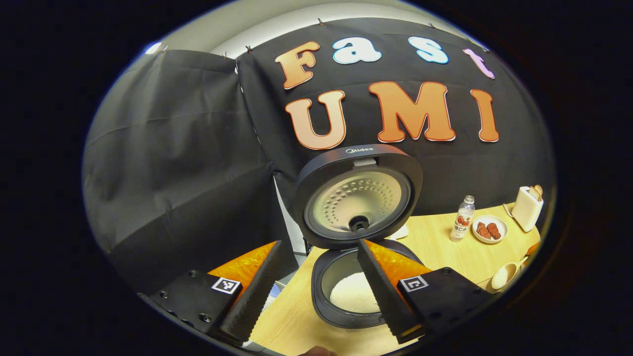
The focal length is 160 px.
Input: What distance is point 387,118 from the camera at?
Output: 59.1 cm
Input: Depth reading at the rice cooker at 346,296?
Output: 29.4 cm
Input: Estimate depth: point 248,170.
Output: 83.4 cm
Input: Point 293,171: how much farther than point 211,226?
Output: 46.3 cm
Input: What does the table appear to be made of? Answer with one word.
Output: Wood
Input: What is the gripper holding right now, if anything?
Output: Nothing, its jaws are open
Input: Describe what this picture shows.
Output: A fisheye view shows an open gripper in front of a rice cooker with its lid up on a table, with a bottle and a bowl of food to the right and large letters on a black curtain behind.
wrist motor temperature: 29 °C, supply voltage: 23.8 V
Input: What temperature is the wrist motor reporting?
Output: The wrist motor is reporting 29 °C.
